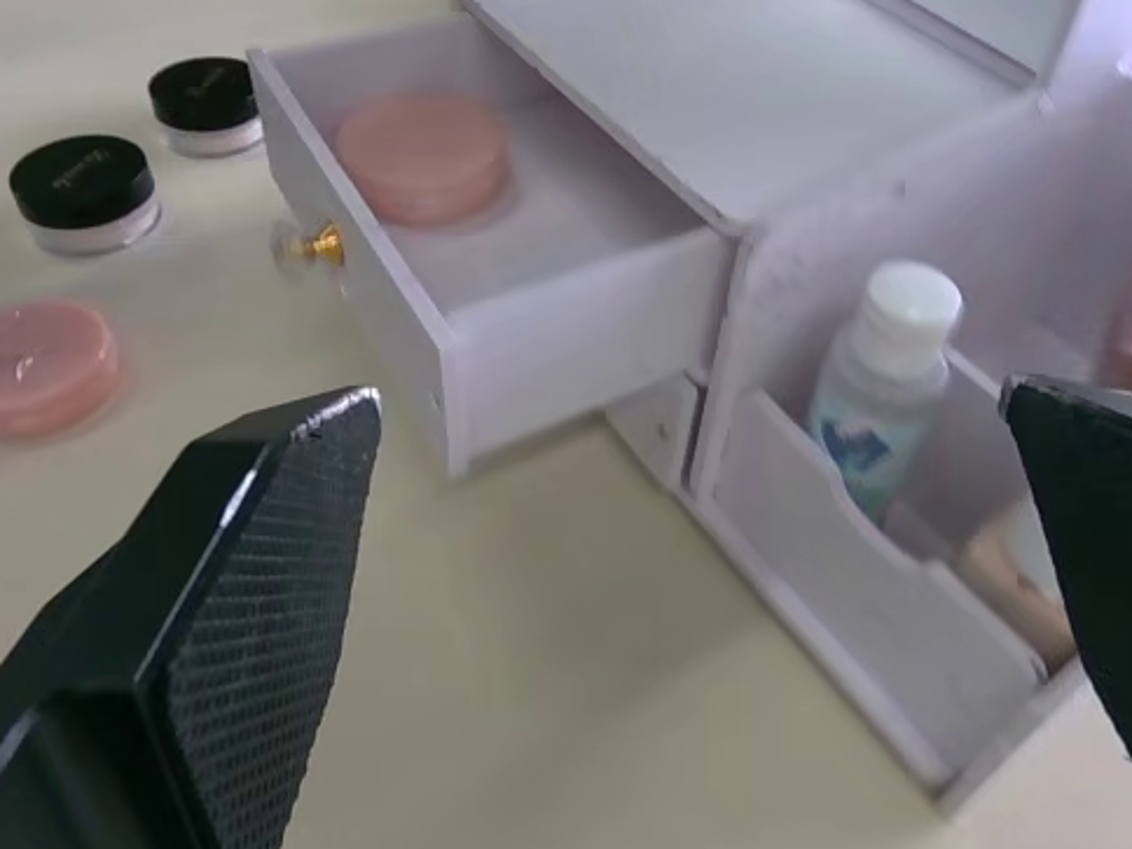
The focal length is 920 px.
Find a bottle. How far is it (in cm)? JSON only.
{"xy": [882, 382], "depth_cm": 22.4}
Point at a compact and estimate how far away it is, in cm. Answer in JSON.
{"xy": [202, 97], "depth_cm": 43.2}
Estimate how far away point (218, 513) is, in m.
0.066
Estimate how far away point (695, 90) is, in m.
0.274
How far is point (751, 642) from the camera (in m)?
0.277
